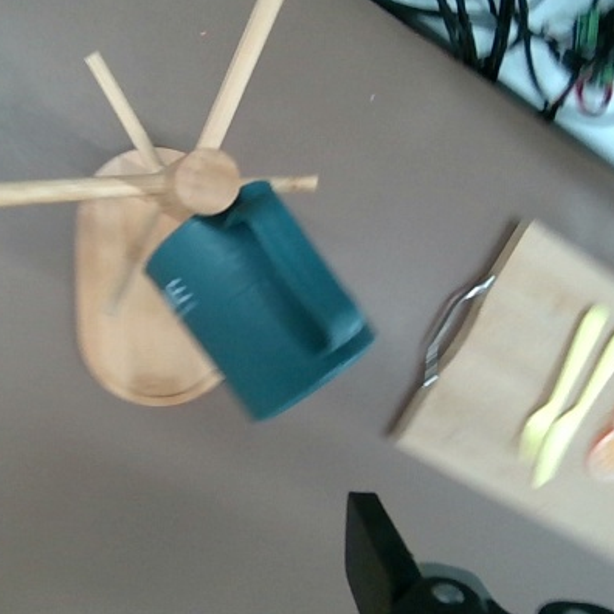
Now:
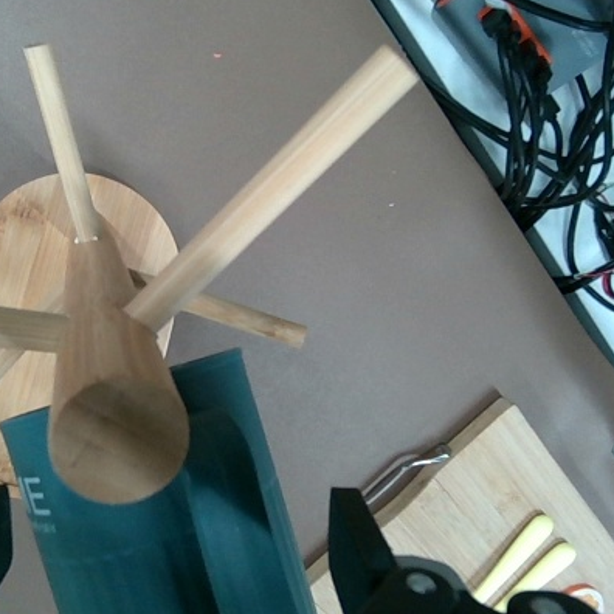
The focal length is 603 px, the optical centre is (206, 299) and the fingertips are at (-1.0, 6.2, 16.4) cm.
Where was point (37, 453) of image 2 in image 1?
[175, 252]
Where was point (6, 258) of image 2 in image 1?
[102, 228]
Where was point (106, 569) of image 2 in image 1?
[226, 307]
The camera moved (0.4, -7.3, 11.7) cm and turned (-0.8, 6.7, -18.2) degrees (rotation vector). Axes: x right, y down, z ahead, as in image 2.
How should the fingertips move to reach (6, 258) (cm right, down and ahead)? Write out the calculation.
Match in image 1: (102, 228)
Lens distortion: small
With the camera's turn undone = (102, 228) rotated by (0.8, -6.7, 18.2) degrees = (58, 177)
Disparity in y = 177 − 258 = -81 px
Pixels from centre = 177 − 299 = -122 px
Depth = (focal length × move down − pixels from centre × move ahead) / disparity = (603 × (-7.3) − (-122) × 11.7) / (-81) = (-4401.9 − (-1427.4)) / (-81) = -2974.5 / (-81) = 36.7 cm
Right of the camera = (x − centre x) × depth / focal length = (6 − 206) × 36.7 / 603 = -12.2 cm
Down from the camera = (y − centre y) × depth / focal length = (258 − 299) × 36.7 / 603 = -2.5 cm
Offset = (right, down, depth) − fingertips = (-12.2, -2.5, 36.7) − (-1.0, 6.2, 16.4) = (-11.2, -8.7, 20.3) cm
Between the fingers? no
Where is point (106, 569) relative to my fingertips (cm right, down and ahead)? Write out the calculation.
Match in image 1: (226, 307)
Lens distortion: small
With the camera's turn undone = (226, 307) rotated by (0.8, -6.7, 18.2) degrees = (154, 293)
Disparity in y = 293 − 569 = -276 px
Pixels from centre = 293 − 299 = -6 px
Depth = (focal length × move down − pixels from centre × move ahead) / disparity = (603 × (-7.3) − (-6) × 11.7) / (-276) = (-4401.9 − (-70.2)) / (-276) = -4331.7 / (-276) = 15.7 cm
Right of the camera = (x − centre x) × depth / focal length = (106 − 206) × 15.7 / 603 = -2.6 cm
Down from the camera = (y − centre y) × depth / focal length = (569 − 299) × 15.7 / 603 = 7.0 cm
Offset = (right, down, depth) − fingertips = (-2.6, 7.0, 15.7) − (-1.0, 6.2, 16.4) = (-1.6, 0.8, -0.7) cm
Between the fingers? yes
